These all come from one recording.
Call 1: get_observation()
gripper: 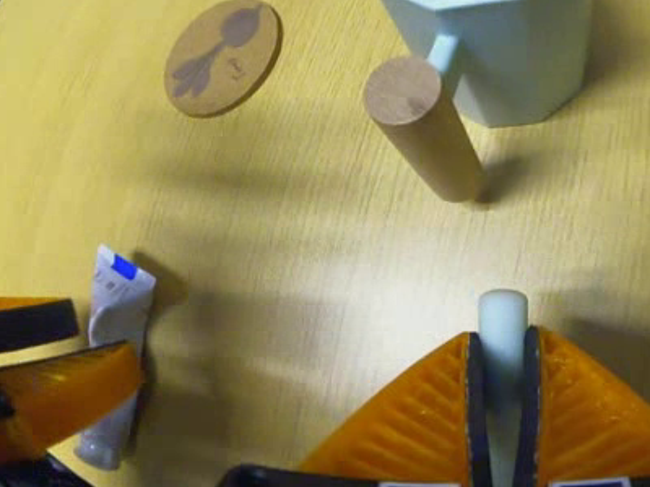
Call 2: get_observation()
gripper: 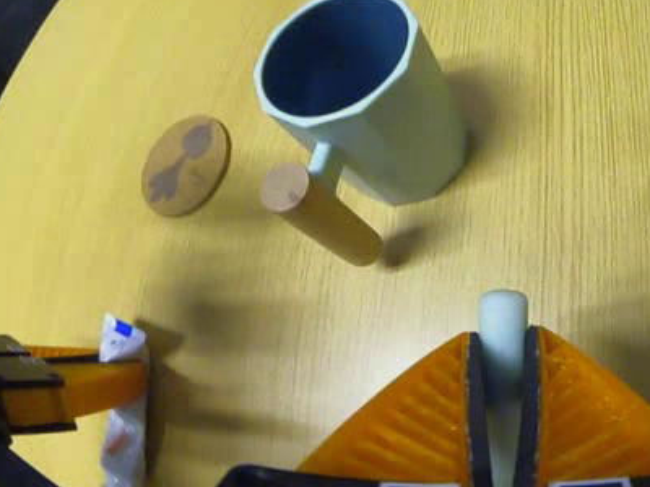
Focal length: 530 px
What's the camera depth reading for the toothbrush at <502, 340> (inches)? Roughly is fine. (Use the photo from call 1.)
5 in
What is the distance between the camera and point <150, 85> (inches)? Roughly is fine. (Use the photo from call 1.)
12 in
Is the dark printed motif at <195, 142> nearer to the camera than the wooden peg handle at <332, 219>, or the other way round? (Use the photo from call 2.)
the wooden peg handle
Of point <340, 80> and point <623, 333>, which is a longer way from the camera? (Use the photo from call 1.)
point <340, 80>
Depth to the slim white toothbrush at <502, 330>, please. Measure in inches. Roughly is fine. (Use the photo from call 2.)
6 in
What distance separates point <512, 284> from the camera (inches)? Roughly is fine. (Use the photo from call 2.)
9 in
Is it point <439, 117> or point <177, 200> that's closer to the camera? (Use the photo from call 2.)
point <439, 117>
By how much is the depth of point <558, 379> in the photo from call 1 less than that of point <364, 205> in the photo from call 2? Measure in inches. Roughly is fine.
7 in
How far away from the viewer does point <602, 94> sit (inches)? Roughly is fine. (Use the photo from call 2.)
9 in
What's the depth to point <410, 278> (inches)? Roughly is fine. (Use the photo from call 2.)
10 in
